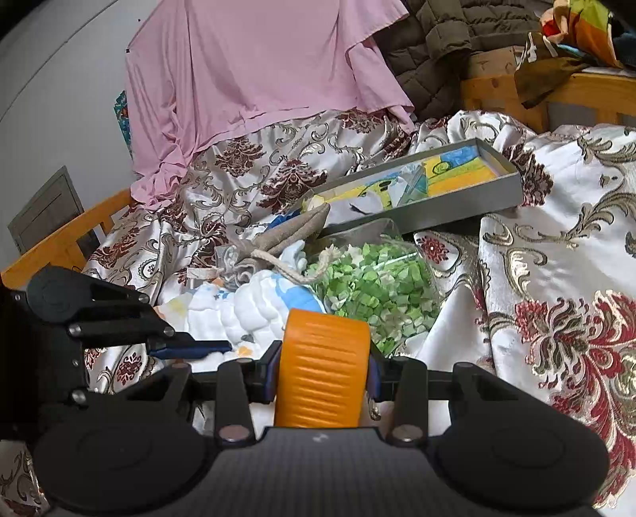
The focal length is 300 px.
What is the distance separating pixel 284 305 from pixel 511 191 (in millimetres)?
265

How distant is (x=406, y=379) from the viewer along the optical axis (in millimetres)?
84

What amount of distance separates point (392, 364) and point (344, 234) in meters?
0.213

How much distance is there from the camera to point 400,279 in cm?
22.7

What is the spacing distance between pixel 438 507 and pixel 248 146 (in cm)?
90.2

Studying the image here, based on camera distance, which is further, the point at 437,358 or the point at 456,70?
the point at 456,70

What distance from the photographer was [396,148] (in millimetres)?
695

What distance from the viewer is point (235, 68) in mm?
910

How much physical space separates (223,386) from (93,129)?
5.659 ft

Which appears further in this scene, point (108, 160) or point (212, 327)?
point (108, 160)

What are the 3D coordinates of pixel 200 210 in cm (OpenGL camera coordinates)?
(-28.4, 15.4, -64.0)

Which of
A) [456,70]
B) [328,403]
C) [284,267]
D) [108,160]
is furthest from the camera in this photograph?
[108,160]

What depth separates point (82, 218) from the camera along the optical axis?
0.622 m

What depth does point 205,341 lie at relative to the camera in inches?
7.45

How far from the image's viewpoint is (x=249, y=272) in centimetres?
24.0

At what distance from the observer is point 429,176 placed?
0.463 meters

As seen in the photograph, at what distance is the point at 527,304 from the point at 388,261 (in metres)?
0.121

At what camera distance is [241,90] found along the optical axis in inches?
37.12

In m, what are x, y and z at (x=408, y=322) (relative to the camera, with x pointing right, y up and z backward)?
(0.072, -0.039, -0.236)

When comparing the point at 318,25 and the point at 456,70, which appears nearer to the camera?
the point at 456,70

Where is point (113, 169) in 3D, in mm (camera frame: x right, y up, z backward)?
(-1085, 553, -1174)

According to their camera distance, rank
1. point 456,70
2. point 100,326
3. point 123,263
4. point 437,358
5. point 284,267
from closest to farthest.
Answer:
point 100,326
point 437,358
point 284,267
point 123,263
point 456,70

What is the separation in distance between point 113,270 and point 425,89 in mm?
906
